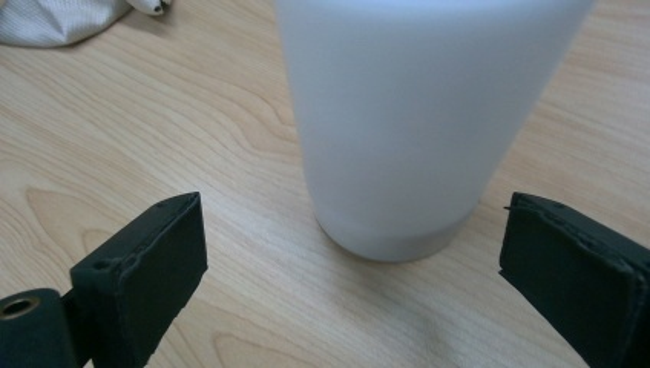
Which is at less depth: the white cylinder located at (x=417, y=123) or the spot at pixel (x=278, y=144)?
The white cylinder located at (x=417, y=123) is closer to the camera.
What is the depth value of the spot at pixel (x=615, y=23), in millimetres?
That's 241 millimetres.
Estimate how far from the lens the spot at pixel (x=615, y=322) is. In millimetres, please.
Roughly 61 millimetres.
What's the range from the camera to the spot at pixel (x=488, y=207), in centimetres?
Roughly 16.7 centimetres.
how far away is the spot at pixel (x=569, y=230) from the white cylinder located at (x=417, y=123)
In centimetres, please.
Approximately 4.1 centimetres.
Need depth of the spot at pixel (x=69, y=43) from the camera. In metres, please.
The depth is 0.283 metres.
